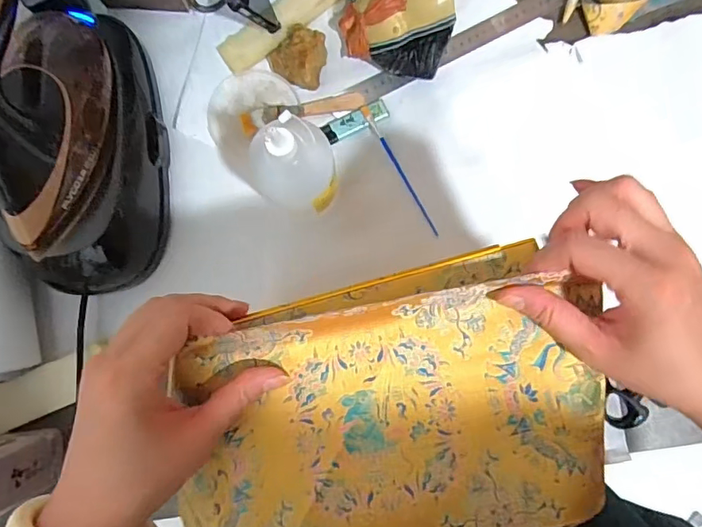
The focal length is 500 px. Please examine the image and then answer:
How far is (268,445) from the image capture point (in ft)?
0.993

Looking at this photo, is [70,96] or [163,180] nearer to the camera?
[70,96]

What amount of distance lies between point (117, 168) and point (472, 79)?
0.384m

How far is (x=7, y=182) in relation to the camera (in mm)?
409

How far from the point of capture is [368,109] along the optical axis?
1.840 feet

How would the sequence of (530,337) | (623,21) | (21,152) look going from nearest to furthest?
1. (530,337)
2. (21,152)
3. (623,21)

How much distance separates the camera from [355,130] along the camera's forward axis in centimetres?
56.0

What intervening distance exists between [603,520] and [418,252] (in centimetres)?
30.3

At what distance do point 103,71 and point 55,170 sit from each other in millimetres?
132

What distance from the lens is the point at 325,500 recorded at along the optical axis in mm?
298

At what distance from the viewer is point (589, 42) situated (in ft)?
1.819

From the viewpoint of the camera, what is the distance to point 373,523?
11.77 inches

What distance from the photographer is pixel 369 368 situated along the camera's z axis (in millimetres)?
303

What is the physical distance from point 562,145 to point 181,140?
421 millimetres

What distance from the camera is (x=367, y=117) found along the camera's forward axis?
0.559 metres

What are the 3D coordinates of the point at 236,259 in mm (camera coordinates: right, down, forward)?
(-128, -4, 564)

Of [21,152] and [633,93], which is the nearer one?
[21,152]

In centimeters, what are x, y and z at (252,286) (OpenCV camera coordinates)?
(-10.9, 2.5, 56.0)

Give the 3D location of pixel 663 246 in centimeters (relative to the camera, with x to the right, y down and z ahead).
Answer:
(15.6, -0.9, 25.2)

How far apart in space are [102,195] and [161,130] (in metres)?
0.109

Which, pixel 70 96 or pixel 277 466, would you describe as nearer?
pixel 277 466

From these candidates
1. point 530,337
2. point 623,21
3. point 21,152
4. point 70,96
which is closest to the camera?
point 530,337

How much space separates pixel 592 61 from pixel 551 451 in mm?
445
